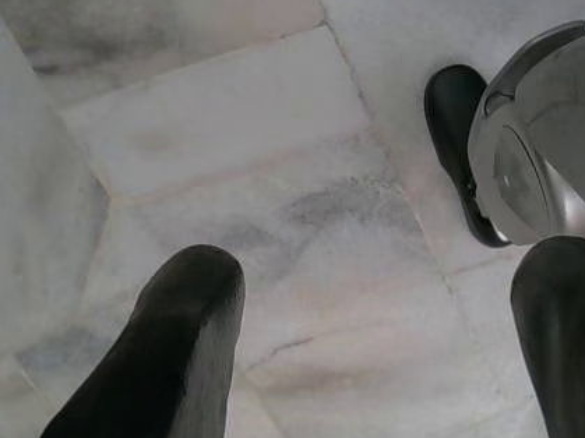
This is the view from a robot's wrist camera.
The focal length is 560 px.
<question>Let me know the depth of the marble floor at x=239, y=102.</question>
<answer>59.2 cm.</answer>
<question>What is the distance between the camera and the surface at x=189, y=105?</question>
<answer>60.1 cm.</answer>
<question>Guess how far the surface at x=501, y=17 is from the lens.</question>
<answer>53.5 cm.</answer>
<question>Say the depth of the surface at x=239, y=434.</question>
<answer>69.3 cm.</answer>
